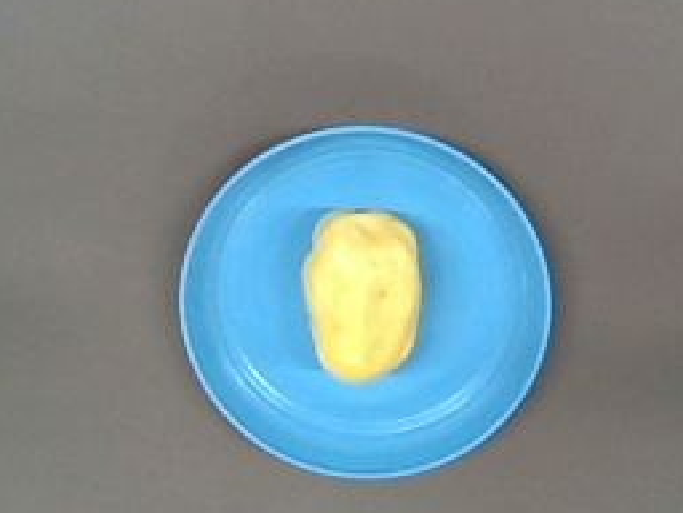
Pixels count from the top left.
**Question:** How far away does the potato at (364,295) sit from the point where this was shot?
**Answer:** Roughly 51.4 cm.

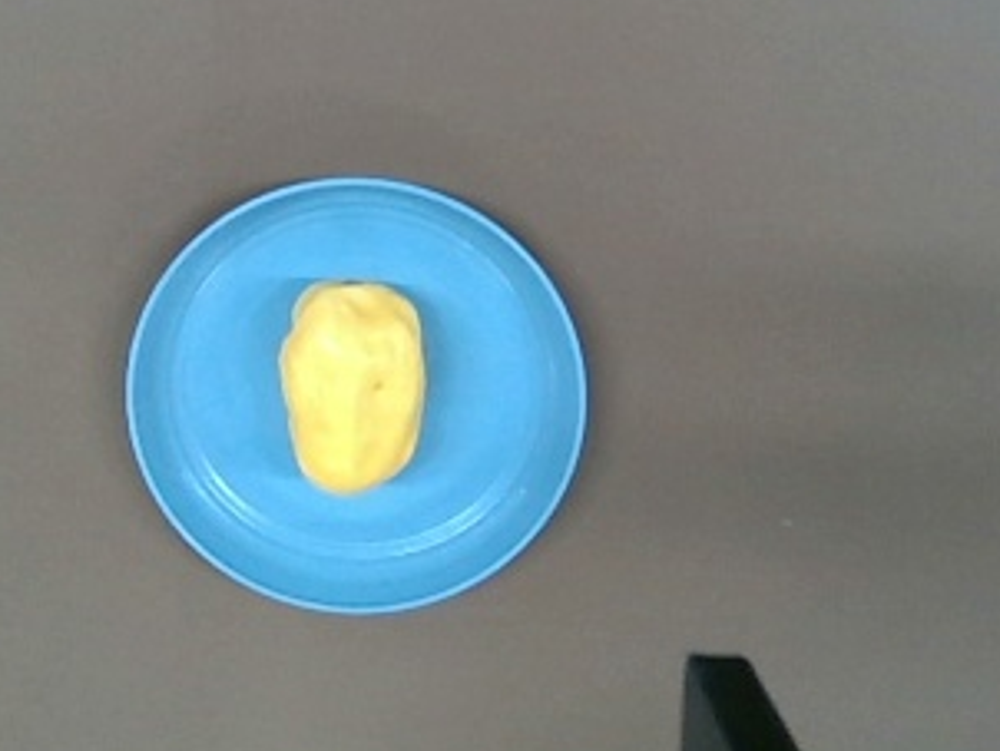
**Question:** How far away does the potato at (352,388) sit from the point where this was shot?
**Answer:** Roughly 51.7 cm.

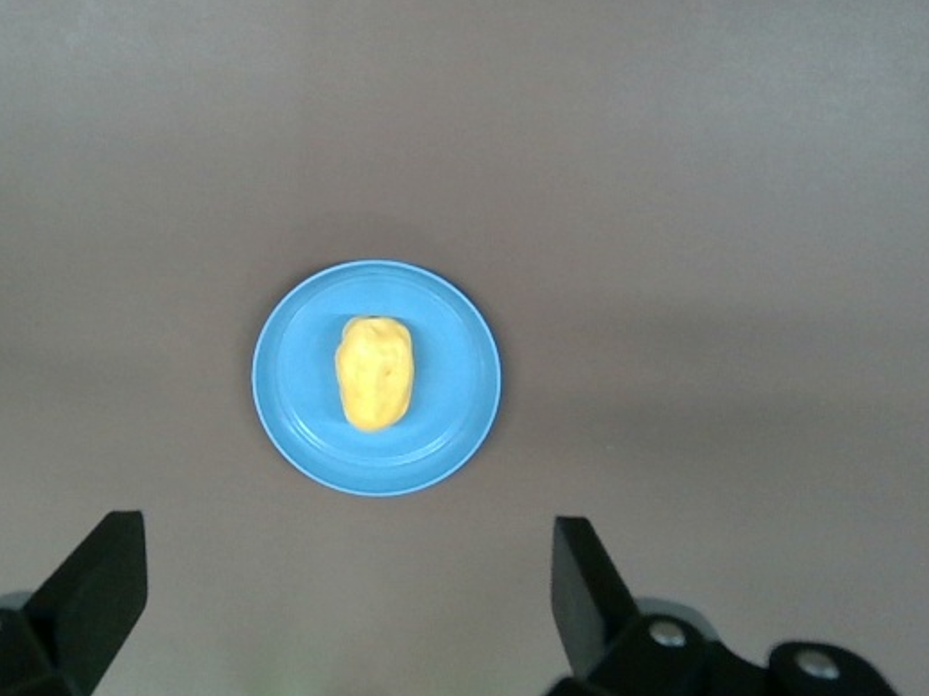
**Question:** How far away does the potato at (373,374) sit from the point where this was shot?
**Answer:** Roughly 51.7 cm.

